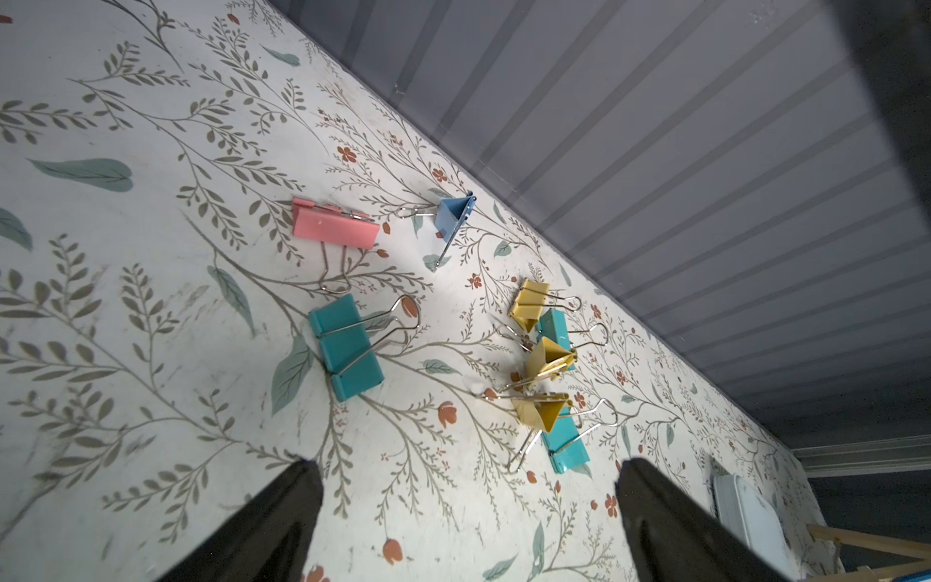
Operator: Sweeping the pink binder clip at x=325, y=223 farther from the yellow binder clip at x=528, y=304: fingers go on which side of the pink binder clip at x=325, y=223, right or left, in the camera view?
Robot: Right
Operator: Which direction word would mislead someone about where the blue binder clip at x=347, y=350 is relative to the yellow binder clip at x=528, y=304, right or left?
Robot: Right
Operator: Which way must the camera pan, left or right, for the pink binder clip at x=325, y=223 to arrive at the middle of the frame?
Robot: Left
